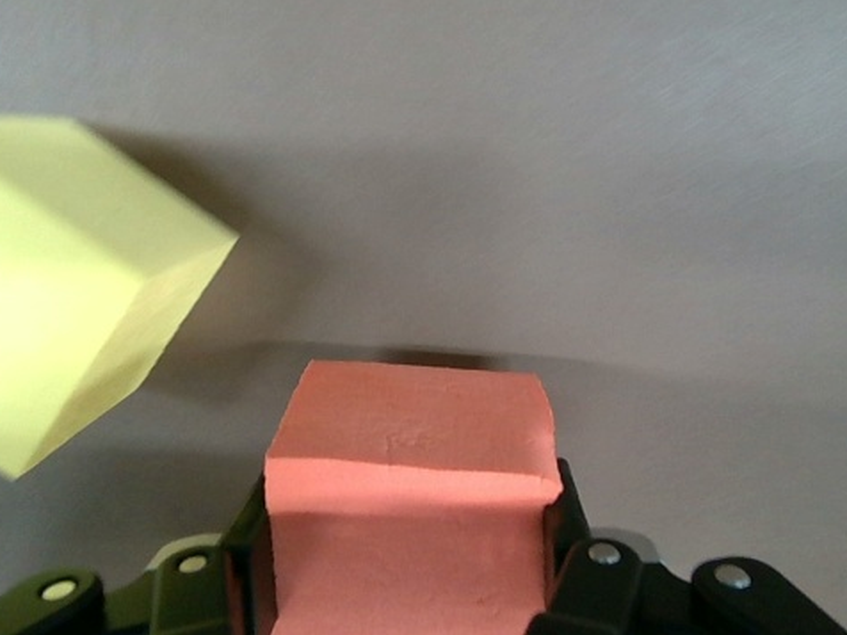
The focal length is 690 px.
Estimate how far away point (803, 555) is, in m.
0.217
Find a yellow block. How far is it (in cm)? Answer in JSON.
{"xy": [48, 264], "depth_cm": 14.8}
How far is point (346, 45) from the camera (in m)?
0.199
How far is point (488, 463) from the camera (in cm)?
13.3
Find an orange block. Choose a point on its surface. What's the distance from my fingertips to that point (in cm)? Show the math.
Where the fingertips would meet: pixel (416, 491), depth ≈ 16.4 cm
Orange block: pixel (411, 474), depth ≈ 13.0 cm
Ahead = object depth - fingertip depth = 13.0 - 16.4 = -3.4 cm
Right of the fingertips ≈ 0.1 cm
Down from the fingertips ≈ -1.6 cm
Straight-line distance = sqrt(ahead^2 + right^2 + down^2) = sqrt((-3.4)^2 + 0.1^2 + (-1.6)^2) = 3.8 cm
